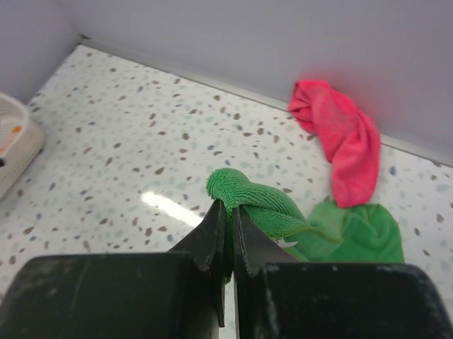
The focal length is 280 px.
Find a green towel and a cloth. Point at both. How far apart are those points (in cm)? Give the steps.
Green towel: pixel (359, 233), depth ≈ 49.4 cm
Cloth: pixel (324, 112), depth ≈ 55.2 cm
Gap in the image plane ≈ 23.3 cm
Depth gap = 55.2 − 49.4 = 5.8 cm
Distance = √(gap in the image plane² + depth gap²) = √(23.3² + 5.8²) = 24.0 cm
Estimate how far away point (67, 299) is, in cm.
3.1
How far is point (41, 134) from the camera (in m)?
0.696
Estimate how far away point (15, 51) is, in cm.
76.2
